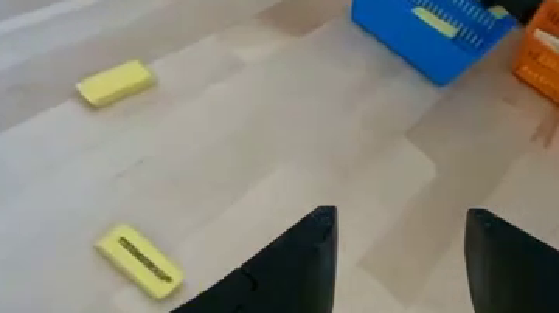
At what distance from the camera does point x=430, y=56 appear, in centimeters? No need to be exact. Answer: 48 cm, roughly.
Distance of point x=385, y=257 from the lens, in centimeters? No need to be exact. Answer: Its depth is about 38 cm.
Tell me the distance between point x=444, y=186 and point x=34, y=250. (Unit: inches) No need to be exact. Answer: About 12 in apart.
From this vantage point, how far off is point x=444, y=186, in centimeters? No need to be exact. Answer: Roughly 43 cm.
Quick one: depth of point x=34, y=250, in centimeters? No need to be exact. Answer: Point x=34, y=250 sits about 33 cm away.
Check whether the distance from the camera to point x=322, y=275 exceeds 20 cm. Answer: no
